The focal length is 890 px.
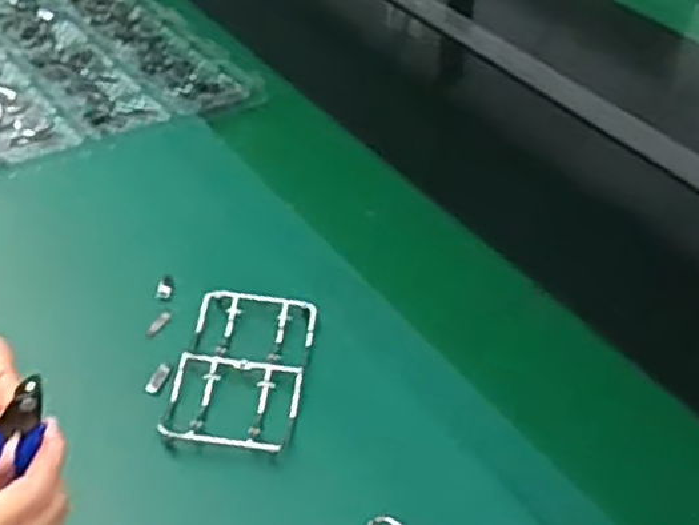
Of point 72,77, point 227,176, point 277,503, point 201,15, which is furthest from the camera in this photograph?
point 201,15

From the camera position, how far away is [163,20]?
3.628 ft

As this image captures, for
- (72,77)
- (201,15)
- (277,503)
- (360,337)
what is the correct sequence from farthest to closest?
(201,15), (72,77), (360,337), (277,503)

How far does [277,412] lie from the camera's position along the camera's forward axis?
62.9cm

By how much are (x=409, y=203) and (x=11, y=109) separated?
1.424ft

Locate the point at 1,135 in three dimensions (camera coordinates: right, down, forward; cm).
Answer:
(-34.5, -12.6, 88.6)

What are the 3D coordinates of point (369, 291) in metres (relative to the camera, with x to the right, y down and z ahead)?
(0.017, 0.024, 0.732)

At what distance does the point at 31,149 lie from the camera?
2.843 ft

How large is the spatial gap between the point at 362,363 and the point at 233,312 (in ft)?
0.362

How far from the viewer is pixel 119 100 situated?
951 mm

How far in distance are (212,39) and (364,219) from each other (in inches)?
14.55

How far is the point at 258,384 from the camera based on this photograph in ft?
2.103

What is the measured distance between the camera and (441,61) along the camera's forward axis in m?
2.119

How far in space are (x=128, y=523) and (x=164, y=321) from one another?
170mm

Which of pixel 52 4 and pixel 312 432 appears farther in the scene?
pixel 52 4

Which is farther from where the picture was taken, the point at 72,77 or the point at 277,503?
the point at 72,77

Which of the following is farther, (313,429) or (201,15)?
(201,15)

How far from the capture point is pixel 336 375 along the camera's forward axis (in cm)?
66.6

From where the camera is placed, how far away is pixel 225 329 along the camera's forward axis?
688mm

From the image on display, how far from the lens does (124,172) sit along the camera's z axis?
846 mm

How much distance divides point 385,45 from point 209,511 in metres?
1.808

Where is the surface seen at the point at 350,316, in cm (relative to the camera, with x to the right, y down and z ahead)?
(0.1, 4.3, 70.4)

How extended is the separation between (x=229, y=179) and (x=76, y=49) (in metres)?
0.327
